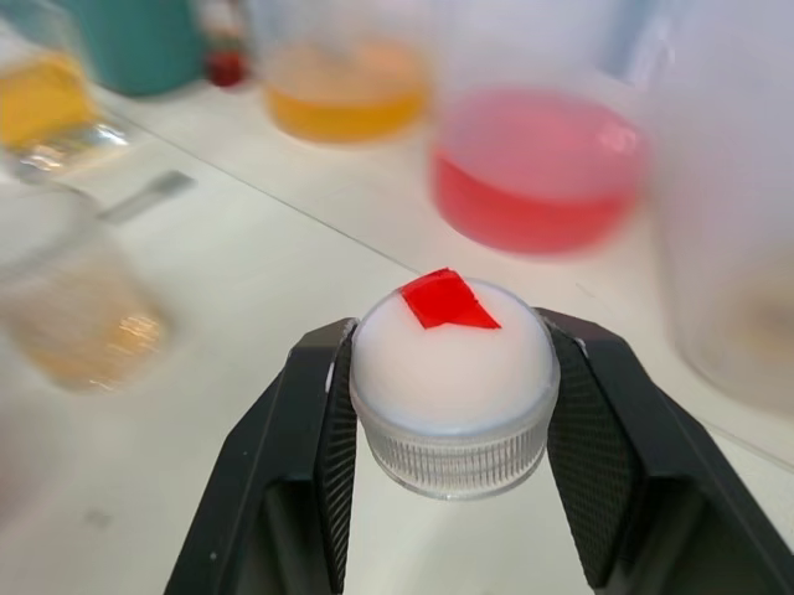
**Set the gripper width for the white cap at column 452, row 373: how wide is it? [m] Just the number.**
0.033

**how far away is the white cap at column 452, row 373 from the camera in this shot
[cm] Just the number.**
7.6

